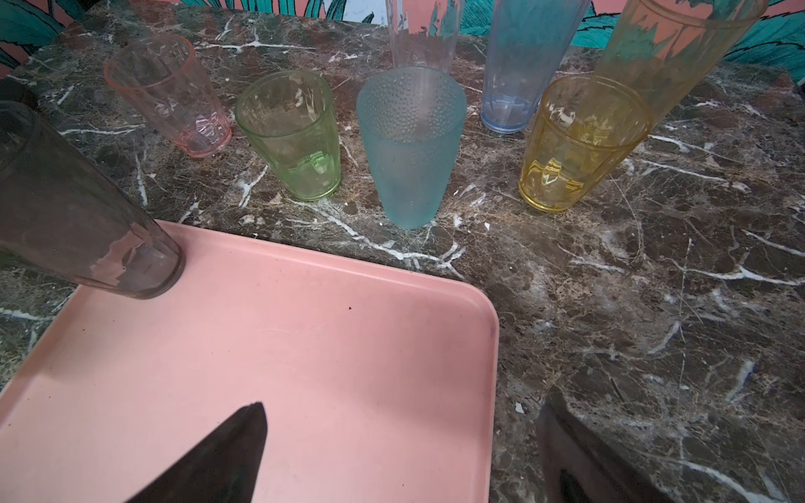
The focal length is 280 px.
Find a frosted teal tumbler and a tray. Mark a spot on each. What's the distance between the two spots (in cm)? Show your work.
Frosted teal tumbler: at (412, 102), depth ~ 23.3 cm
Tray: at (362, 346), depth ~ 24.1 cm
Difference across the image ~ 19.6 cm
Depth difference = 24.1 - 23.3 = 0.8 cm
Straight-line distance = sqrt(difference across the image**2 + depth difference**2) = sqrt(19.6**2 + 0.8**2) = 19.6 cm
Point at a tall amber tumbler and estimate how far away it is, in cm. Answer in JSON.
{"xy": [672, 37], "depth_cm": 20.3}
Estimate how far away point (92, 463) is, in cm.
21.2
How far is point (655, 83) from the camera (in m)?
0.227
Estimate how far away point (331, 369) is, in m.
0.234
